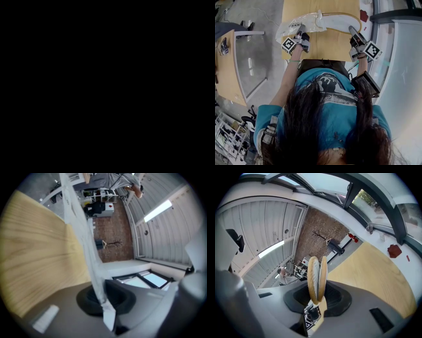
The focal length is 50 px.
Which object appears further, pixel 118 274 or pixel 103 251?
pixel 103 251

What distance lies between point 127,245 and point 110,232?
1161 millimetres

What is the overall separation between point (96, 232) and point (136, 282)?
2812 mm

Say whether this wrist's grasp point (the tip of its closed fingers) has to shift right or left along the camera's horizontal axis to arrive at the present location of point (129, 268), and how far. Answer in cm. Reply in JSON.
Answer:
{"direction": "right", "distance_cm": 81.8}

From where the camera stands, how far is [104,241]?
2.51 meters

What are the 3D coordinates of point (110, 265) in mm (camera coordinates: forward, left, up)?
(1883, -237, -409)

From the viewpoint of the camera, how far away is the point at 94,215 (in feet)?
5.89

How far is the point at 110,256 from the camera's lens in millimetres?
2560

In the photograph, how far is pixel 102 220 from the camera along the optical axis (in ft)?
7.94

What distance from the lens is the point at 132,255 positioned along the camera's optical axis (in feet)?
8.44

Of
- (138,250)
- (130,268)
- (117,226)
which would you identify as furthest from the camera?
(117,226)

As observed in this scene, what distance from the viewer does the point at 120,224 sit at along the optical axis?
244.9cm

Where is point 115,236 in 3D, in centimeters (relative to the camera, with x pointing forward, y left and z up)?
(249.8, -58.9, 107.0)

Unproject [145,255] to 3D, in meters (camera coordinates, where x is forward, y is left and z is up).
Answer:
(2.054, -2.109, -0.001)

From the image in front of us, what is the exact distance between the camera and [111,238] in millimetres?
2504

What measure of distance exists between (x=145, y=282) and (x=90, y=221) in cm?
360.0

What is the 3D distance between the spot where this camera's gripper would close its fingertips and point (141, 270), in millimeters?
1968

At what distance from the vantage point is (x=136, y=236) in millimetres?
2084

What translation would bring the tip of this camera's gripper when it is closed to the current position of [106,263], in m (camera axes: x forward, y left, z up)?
(2.304, -0.100, -0.337)

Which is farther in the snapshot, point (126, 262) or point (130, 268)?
point (126, 262)

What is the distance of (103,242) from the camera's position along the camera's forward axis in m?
2.22

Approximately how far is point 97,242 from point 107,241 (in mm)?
562

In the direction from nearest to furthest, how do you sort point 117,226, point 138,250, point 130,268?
point 130,268 < point 138,250 < point 117,226

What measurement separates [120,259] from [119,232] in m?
1.53

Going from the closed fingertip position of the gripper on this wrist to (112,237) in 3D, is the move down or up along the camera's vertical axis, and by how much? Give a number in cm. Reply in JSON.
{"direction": "up", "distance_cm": 104.5}

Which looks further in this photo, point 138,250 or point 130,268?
point 138,250

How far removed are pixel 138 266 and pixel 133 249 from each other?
4.605ft
